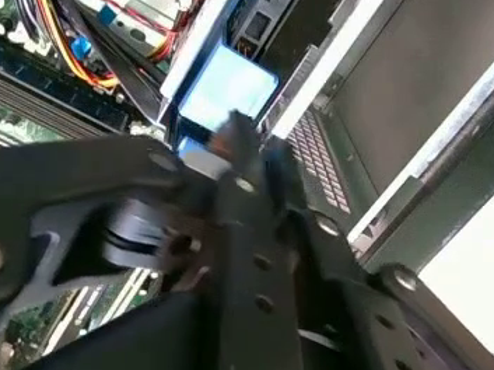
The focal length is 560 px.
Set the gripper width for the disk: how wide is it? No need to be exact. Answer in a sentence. A grasp on the disk requires a jaw opening of about 2cm.
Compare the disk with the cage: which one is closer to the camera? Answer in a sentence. Weighing the disk against the cage for camera distance, the nearer is the disk.
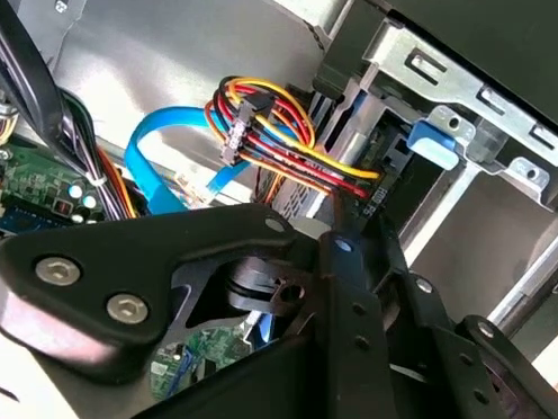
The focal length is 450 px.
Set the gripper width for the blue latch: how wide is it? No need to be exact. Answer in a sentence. A grasp on the blue latch requires a jaw opening of about 1cm.
